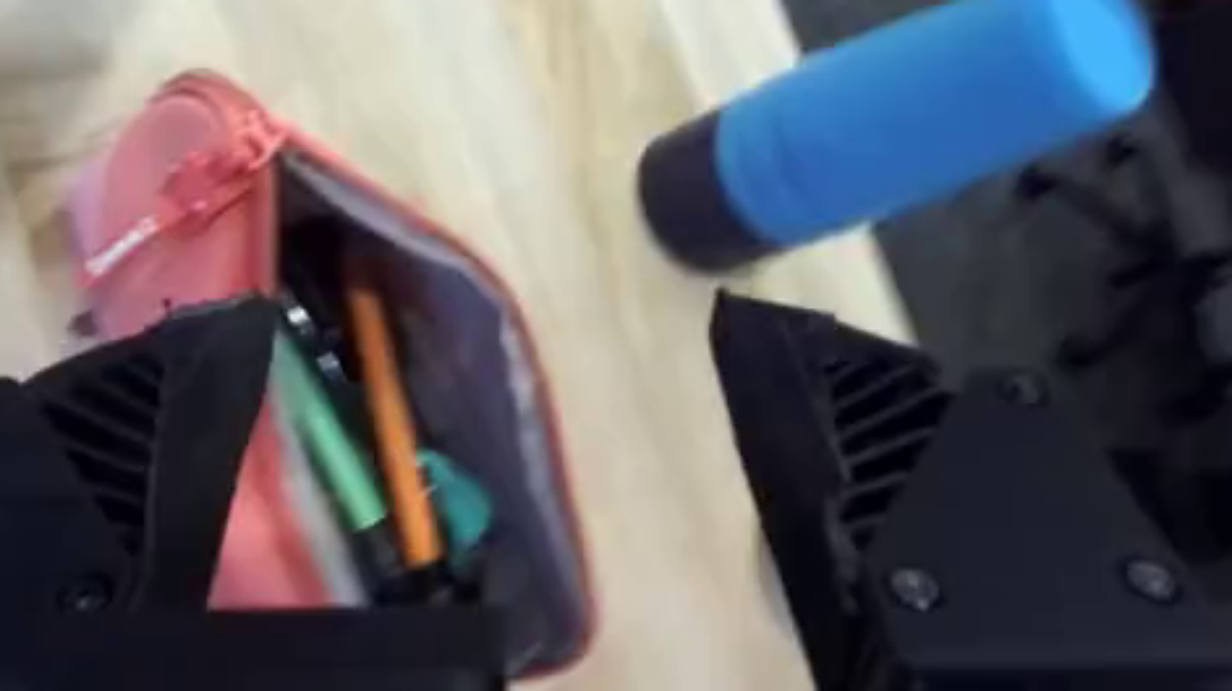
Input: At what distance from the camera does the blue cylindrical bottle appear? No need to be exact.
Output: 339mm
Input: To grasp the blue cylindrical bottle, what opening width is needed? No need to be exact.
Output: 67mm
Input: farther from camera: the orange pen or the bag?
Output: the orange pen
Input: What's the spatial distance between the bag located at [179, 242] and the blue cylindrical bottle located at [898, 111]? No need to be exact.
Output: 247mm
